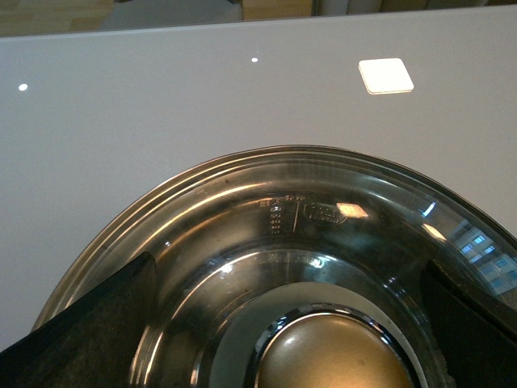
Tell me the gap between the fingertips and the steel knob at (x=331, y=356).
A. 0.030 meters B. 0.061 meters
A.
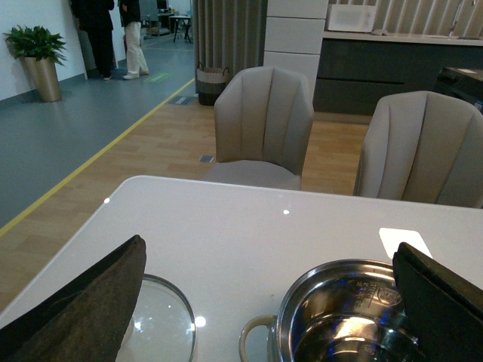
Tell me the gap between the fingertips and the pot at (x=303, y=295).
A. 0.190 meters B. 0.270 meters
B.
